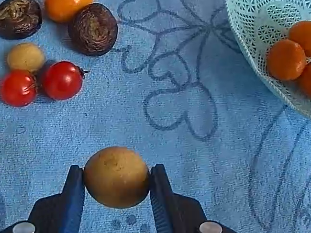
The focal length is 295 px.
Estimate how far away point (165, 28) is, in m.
0.256
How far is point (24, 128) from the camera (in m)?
0.209
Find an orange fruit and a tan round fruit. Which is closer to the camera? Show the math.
Orange fruit: pixel (67, 1), depth ≈ 22.4 cm
Tan round fruit: pixel (117, 175), depth ≈ 10.9 cm
Compare the depths: 10.9 < 22.4
Closer: tan round fruit
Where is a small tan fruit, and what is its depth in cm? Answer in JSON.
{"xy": [25, 56], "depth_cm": 21.0}
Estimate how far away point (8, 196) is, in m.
0.190
